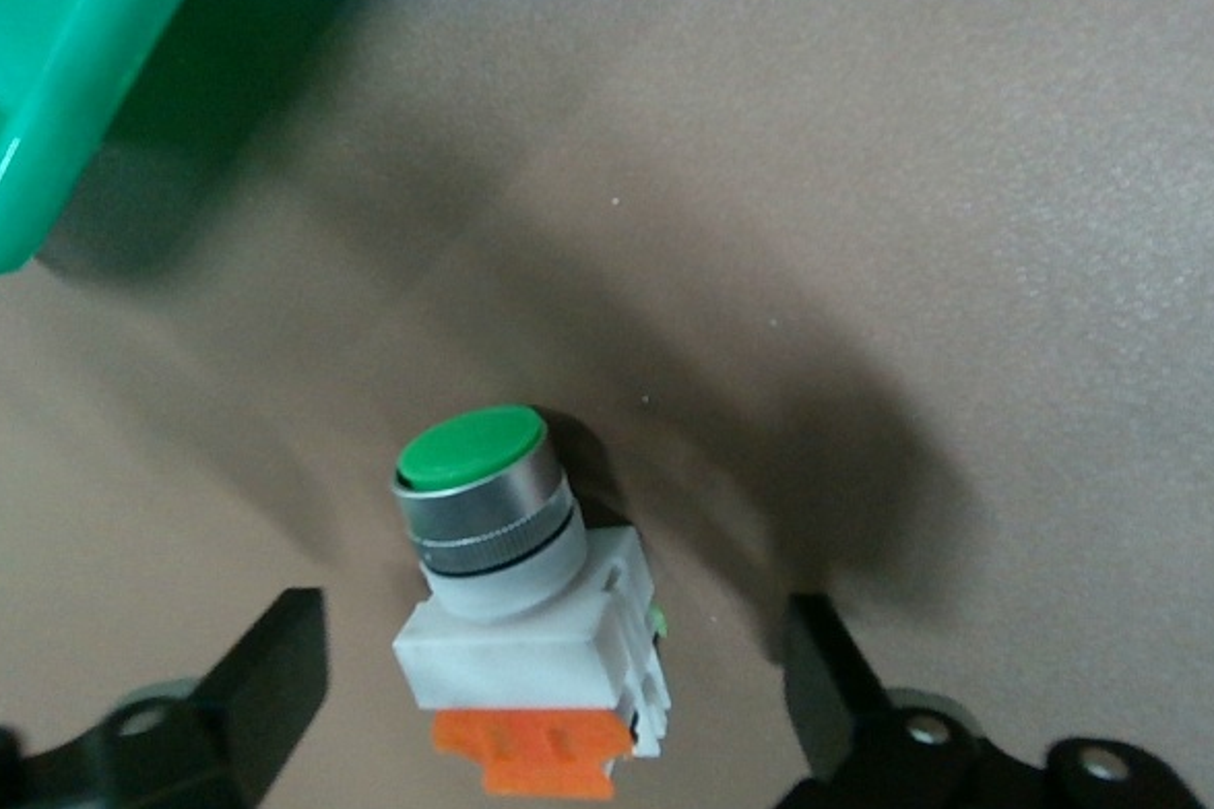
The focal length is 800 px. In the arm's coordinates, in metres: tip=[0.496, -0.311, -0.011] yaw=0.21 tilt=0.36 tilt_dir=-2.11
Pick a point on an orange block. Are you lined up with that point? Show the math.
Orange block: at (541, 750)
Going straight down, the gripper lands at: (557, 643)
Gap right in the picture: about 0.007 m
Gap up in the picture: about 0.006 m (measured in the arm's xy plane; from this camera angle, the point appears below the landing spot)
Picture right, in the arm's axes = (cos(yaw), sin(yaw)) = (cos(0.21), sin(0.21)) = (0.978, 0.208)
Picture up, in the arm's axes = (-sin(yaw), cos(yaw)) = (-0.208, 0.978)
Move = gap right * picture right + gap up * picture up = 0.007 * (0.978, 0.208) + 0.006 * (-0.208, 0.978) = (0.006, 0.007) m
Goal = tip + move = (0.496, -0.311) + (0.006, 0.007) = (0.502, -0.304) m
Length of the move = sqrt(0.006^2 + 0.007^2) = 0.009 m
Lined up (within 0.02 m)? 0.009 < 0.02, so yes
